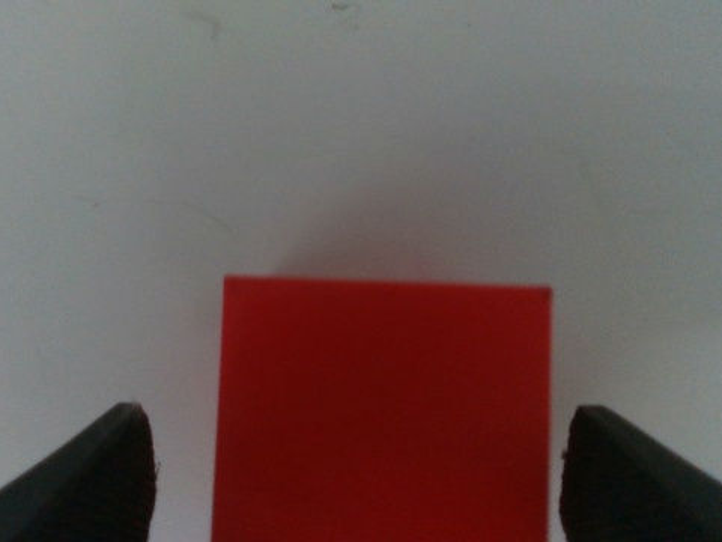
In this photo, of the spot at pixel column 537, row 318 and the spot at pixel column 68, row 110, the more distant one is the spot at pixel column 68, row 110.
In this photo, of the spot at pixel column 597, row 116 and the cube seen at column 385, row 407, the more distant one is the spot at pixel column 597, row 116.
The Euclidean distance from the spot at pixel column 399, row 432 to the cube seen at column 385, row 407 measures 0.4 cm.
